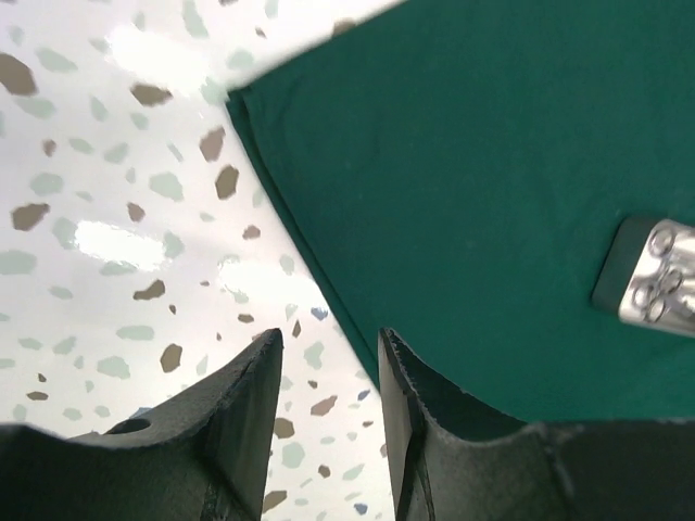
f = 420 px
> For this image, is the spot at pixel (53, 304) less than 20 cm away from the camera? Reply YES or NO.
NO
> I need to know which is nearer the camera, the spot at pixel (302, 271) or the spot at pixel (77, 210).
the spot at pixel (77, 210)
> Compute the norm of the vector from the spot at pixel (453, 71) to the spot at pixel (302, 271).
16.4 cm
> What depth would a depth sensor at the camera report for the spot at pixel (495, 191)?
30.9 cm
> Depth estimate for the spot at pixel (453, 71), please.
27.4 cm
